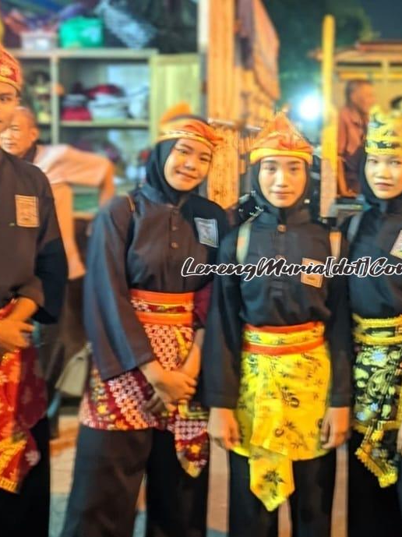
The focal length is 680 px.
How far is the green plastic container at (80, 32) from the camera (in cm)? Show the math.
Opposite edges: (57, 33), (103, 33)
Real size ≈ 33.9 cm
Apparent size = 103 - 57 = 46 px
Depth = focal length · real size / apparent size = 680 · 33.9 / 46 = 501.1 cm
